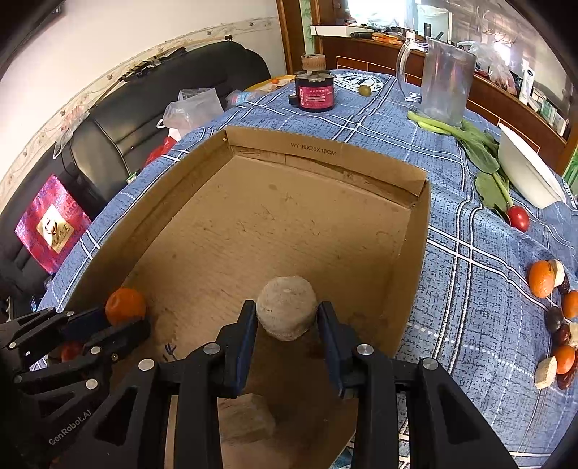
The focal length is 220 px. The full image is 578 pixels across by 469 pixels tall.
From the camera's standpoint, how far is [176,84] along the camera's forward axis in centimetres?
69.9

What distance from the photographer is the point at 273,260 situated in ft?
0.501

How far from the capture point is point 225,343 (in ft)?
0.267

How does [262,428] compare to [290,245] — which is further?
[290,245]

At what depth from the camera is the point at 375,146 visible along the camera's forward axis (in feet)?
0.713

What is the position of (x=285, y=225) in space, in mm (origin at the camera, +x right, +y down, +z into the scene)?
(0, -18, 168)

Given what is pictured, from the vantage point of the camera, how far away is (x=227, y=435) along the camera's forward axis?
0.076 meters

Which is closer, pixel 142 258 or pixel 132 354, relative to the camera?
pixel 132 354

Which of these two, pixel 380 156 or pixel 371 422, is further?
pixel 380 156

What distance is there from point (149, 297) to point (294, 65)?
1441mm

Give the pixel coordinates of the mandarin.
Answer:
[125, 305]

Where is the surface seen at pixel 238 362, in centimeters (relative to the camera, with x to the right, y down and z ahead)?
(-1.7, 4.2, 7.2)

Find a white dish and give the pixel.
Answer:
[527, 173]

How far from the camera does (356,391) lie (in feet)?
0.211

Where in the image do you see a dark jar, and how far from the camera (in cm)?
[314,90], 25.0 cm

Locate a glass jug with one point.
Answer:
[444, 79]

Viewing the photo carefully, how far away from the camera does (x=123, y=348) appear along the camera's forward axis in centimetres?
9.7

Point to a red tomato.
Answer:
[518,218]

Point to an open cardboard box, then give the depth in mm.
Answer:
(415, 231), 130 mm

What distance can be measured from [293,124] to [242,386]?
0.278 metres

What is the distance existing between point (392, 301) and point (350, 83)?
1.396 ft

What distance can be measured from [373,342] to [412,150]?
217 millimetres

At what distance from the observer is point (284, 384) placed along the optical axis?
109 mm
